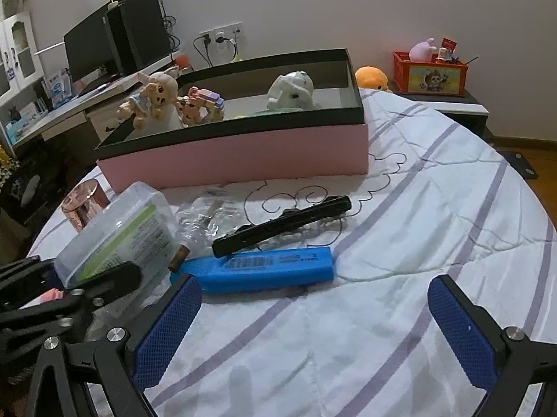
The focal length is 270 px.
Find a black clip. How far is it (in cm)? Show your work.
Location: (292, 219)
Edge pixels: (212, 248), (350, 199)
Apparent span = √((350 − 212)² + (248 − 199)²) = 146 px
Actual span ≈ 9.3 cm
Distance from the camera = focal length × actual span ÷ apparent span = 270 × 9.3 ÷ 146 = 17.2 cm
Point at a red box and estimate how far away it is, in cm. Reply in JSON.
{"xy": [429, 78], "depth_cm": 102.7}
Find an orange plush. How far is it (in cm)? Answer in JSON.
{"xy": [370, 78], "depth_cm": 99.2}
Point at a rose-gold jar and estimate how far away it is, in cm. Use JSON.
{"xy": [87, 199], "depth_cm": 16.6}
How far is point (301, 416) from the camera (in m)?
0.09
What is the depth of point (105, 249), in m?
0.12
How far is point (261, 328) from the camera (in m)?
0.13
